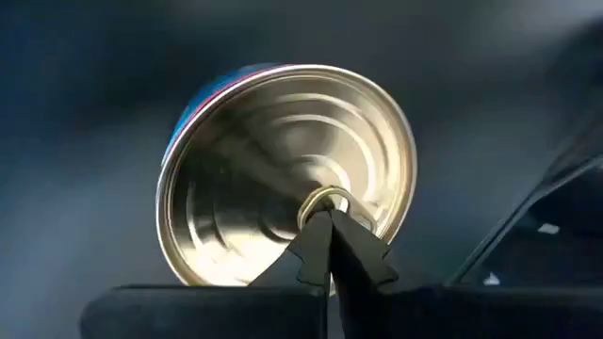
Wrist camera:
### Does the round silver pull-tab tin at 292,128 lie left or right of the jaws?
left

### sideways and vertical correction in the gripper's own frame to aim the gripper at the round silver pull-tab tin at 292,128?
left 0.014 m and up 0.031 m

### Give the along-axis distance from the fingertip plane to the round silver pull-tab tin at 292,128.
0.020 m

